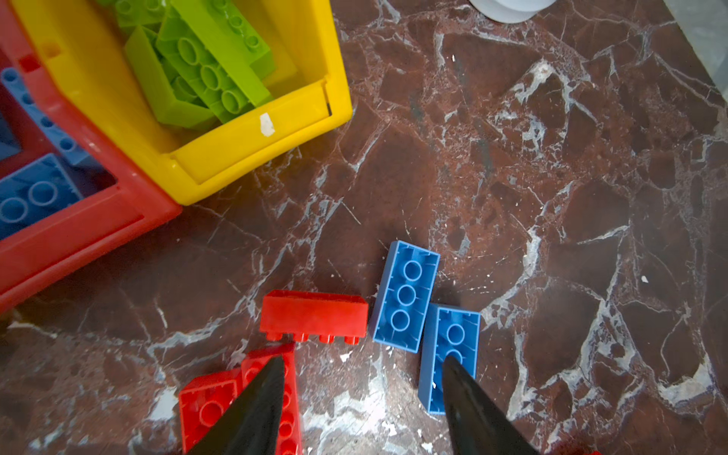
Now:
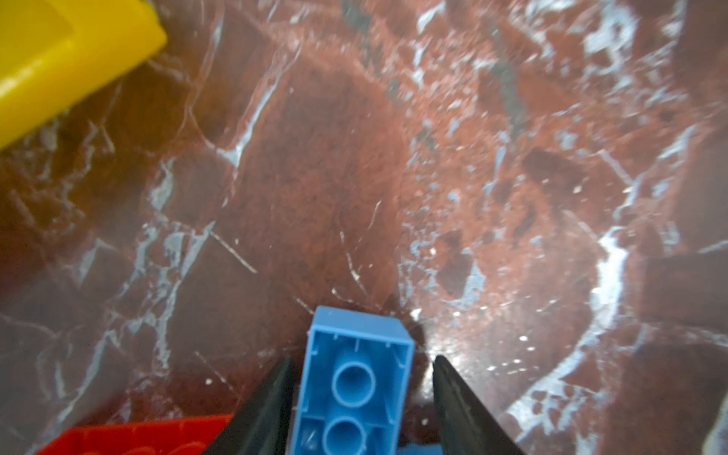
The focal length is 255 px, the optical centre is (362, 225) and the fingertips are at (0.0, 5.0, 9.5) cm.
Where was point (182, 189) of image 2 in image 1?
[330, 179]
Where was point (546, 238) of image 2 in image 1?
[501, 226]
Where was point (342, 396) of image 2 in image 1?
[407, 275]
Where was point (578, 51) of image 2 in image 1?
[518, 139]
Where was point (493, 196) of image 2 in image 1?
[476, 202]
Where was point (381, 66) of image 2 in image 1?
[426, 135]
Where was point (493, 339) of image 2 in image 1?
[473, 274]
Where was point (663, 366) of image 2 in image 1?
[558, 301]
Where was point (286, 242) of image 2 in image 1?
[376, 211]
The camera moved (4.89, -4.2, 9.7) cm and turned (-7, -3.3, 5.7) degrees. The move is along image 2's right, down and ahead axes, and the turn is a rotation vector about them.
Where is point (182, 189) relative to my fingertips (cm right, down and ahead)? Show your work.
Same point in image 1: (330, 179)
Lens distortion: small
Corrected for the turn = (330, 179) rotated by (7, 3.3, -5.7) degrees = (338, 149)
Shift in x = 338 - 182 = 156 px
Pixels from centre = 338 - 362 = -24 px
Depth = (focal length · move right - pixels from centre · move ahead) / shift = (255 · 4.89 - (-24) · 9.7) / 156 = (1246.95 - (-232.8)) / 156 = 1479.75 / 156 = 9.5 cm
Right of the camera = (x - centre x) · depth / focal length = (182 - 362) · 9.5 / 255 = -6.7 cm
Down from the camera = (y - centre y) · depth / focal length = (189 - 225) · 9.5 / 255 = -1.3 cm
Offset = (right, down, depth) - fingertips = (-6.7, -1.3, 9.5) - (0.0, 5.0, 9.5) = (-6.7, -6.3, 0.0) cm
If I closed now, would that point be between the fingertips? no
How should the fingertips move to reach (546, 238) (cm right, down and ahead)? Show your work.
Same point in image 1: (501, 226)
Lens distortion: small
Corrected for the turn = (501, 226) rotated by (7, 3.3, -5.7) degrees = (520, 179)
Shift in y = 179 - 238 = -59 px
Pixels from centre = 179 - 225 = -46 px
Depth = (focal length · move down - pixels from centre · move ahead) / shift = (255 · (-4.2) - (-46) · 9.7) / (-59) = (-1071 - (-446.2)) / (-59) = -624.8 / (-59) = 10.6 cm
Right of the camera = (x - centre x) · depth / focal length = (546 - 362) · 10.6 / 255 = 7.6 cm
Down from the camera = (y - centre y) · depth / focal length = (238 - 225) · 10.6 / 255 = 0.5 cm
Offset = (right, down, depth) - fingertips = (7.6, 0.5, 10.6) - (0.0, 5.0, 9.5) = (7.6, -4.5, 1.1) cm
If I closed now, would that point be between the fingertips? no
